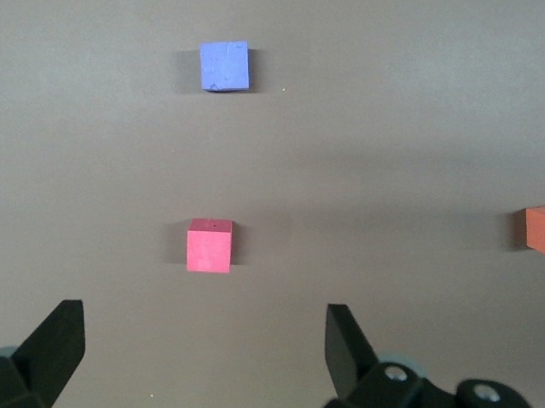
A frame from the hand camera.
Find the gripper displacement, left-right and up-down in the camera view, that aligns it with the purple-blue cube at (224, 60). Roughly 1mm to the right and 172mm up.
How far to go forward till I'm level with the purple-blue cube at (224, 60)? Approximately 376mm.
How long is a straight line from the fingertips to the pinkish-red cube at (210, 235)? I estimate 398mm.
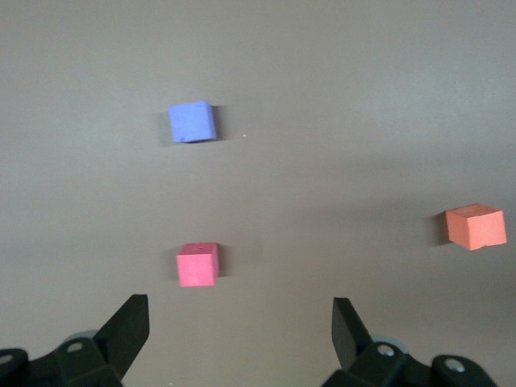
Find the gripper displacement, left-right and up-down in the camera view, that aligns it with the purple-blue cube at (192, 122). Roughly 98mm to the left and 150mm up.
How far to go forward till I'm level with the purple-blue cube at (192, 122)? Approximately 345mm.
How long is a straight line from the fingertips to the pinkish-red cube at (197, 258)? I estimate 386mm.
